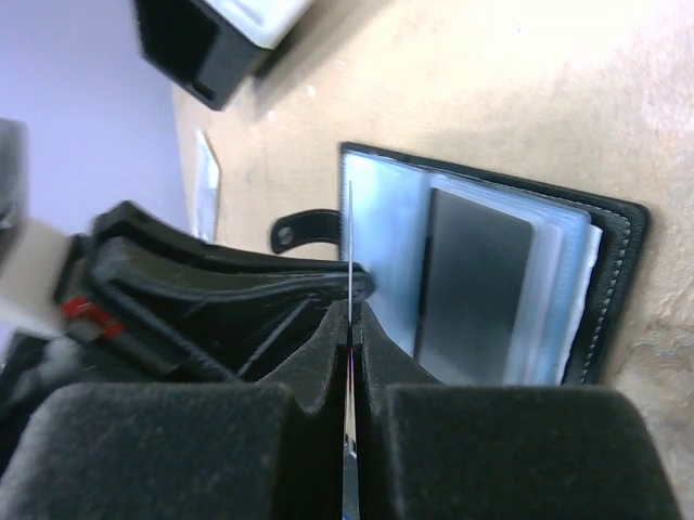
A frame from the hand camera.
The depth of the snap strap located at (x=305, y=230) is 10 in.
In this photo, of the card holder located at (x=620, y=249) and the tan table located at (x=521, y=88), the more distant one is the tan table.
The picture puts the credit card located at (x=473, y=284) at a depth of 6 in.
